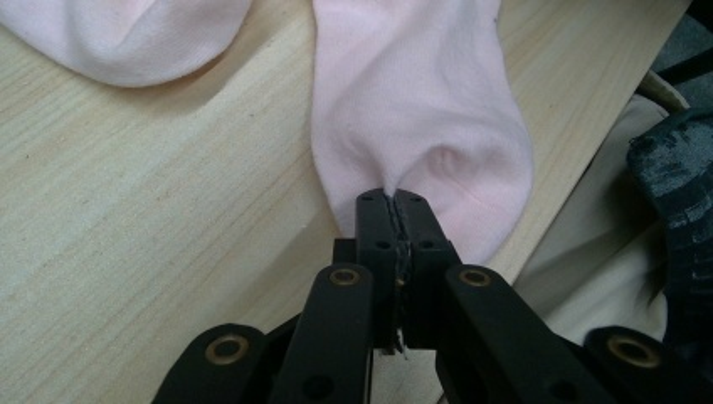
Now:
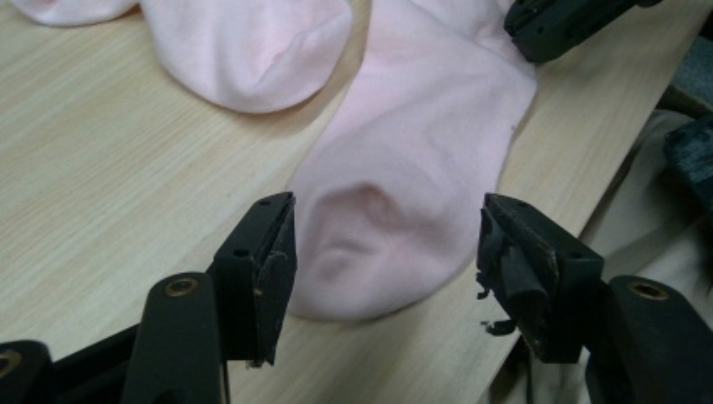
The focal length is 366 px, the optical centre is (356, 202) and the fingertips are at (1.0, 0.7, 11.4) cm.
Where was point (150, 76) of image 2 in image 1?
out of view
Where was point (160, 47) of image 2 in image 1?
out of view
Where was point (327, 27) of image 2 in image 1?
out of view
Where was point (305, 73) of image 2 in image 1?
[194, 32]
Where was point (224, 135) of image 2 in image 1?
[82, 114]
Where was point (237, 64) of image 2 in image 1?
[92, 11]
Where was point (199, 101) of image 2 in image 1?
[44, 61]
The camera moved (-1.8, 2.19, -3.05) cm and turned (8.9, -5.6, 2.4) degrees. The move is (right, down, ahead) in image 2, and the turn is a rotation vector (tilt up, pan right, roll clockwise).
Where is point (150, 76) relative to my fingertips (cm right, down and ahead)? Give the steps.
Match in image 1: out of view, so can't triangulate
Depth by eye ≈ 15.8 cm
Right of the camera = (x − centre x) × depth ÷ focal length = (150 − 356) × 15.8 ÷ 366 = -8.9 cm
Down from the camera = (y − centre y) × depth ÷ focal length = (76 − 202) × 15.8 ÷ 366 = -5.4 cm
Offset = (right, down, depth) − fingertips = (-8.9, -5.4, 15.8) − (1.0, 0.7, 11.4) = (-9.9, -6.1, 4.4) cm
Would closing now pinch that exact spot? no
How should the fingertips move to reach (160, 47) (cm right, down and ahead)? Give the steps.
Match in image 1: out of view, so can't triangulate
Depth by eye ≈ 15.5 cm
Right of the camera = (x − centre x) × depth ÷ focal length = (160 − 356) × 15.5 ÷ 366 = -8.3 cm
Down from the camera = (y − centre y) × depth ÷ focal length = (47 − 202) × 15.5 ÷ 366 = -6.6 cm
Offset = (right, down, depth) − fingertips = (-8.3, -6.6, 15.5) − (1.0, 0.7, 11.4) = (-9.3, -7.3, 4.1) cm
Would closing now pinch that exact spot? no
